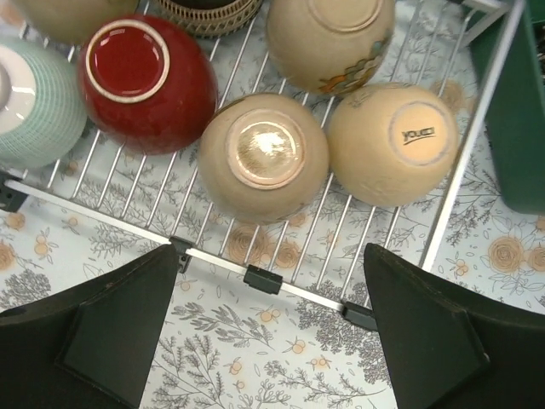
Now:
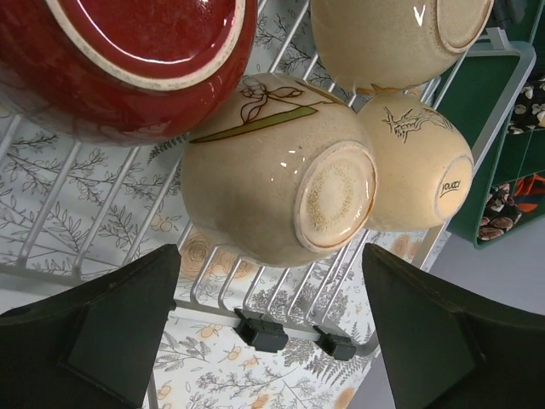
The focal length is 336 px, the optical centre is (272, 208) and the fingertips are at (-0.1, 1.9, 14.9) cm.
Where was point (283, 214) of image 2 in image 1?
[221, 162]
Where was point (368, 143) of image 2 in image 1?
[289, 110]
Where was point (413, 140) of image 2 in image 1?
[365, 106]
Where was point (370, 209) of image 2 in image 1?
[304, 155]
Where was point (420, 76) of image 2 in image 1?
[343, 58]
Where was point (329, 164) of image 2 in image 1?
[247, 125]
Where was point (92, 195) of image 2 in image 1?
[172, 200]
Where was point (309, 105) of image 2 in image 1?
[241, 98]
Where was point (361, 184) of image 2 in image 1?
[287, 137]
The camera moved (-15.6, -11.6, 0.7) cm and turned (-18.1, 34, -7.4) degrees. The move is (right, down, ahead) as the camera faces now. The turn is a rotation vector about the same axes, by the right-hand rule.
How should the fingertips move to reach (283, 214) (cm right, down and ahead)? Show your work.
In image 1: (221, 162)
Lens distortion: small
Corrected for the turn = (221, 162) rotated by (18.1, -34, 7.4) degrees = (-45, -27)
Shift in x = -45 - 283 = -328 px
Pixels from centre = -45 - 272 = -317 px
Depth = (focal length × move right - pixels from centre × move ahead) / shift = (336 × (-15.6) - (-317) × 0.7) / (-328) = (-5241.6 - (-221.9)) / (-328) = -5019.7 / (-328) = 15.3 cm
Right of the camera = (x - centre x) × depth / focal length = (283 - 272) × 15.3 / 336 = 0.5 cm
Down from the camera = (y - centre y) × depth / focal length = (214 - 208) × 15.3 / 336 = 0.3 cm
From the fingertips = (right, down, depth) - fingertips = (0.5, 0.3, 15.3) - (-0.1, 1.9, 14.9) = (0.6, -1.6, 0.4) cm
Would the fingertips close on that exact spot? maybe
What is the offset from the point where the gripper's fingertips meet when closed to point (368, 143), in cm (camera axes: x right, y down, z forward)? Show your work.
In image 1: (289, 110)
Lens distortion: small
Corrected for the turn = (289, 110) rotated by (18.1, -34, 7.4) degrees = (78, -67)
Shift in x = 78 - 368 = -290 px
Pixels from centre = 78 - 272 = -194 px
Depth = (focal length × move right - pixels from centre × move ahead) / shift = (336 × (-15.6) - (-194) × 0.7) / (-290) = (-5241.6 - (-135.8)) / (-290) = -5105.8 / (-290) = 17.6 cm
Right of the camera = (x - centre x) × depth / focal length = (368 - 272) × 17.6 / 336 = 5.0 cm
Down from the camera = (y - centre y) × depth / focal length = (143 - 208) × 17.6 / 336 = -3.4 cm
From the fingertips = (right, down, depth) - fingertips = (5.0, -3.4, 17.6) - (-0.1, 1.9, 14.9) = (5.1, -5.3, 2.7) cm
Would the fingertips close on that exact spot? no
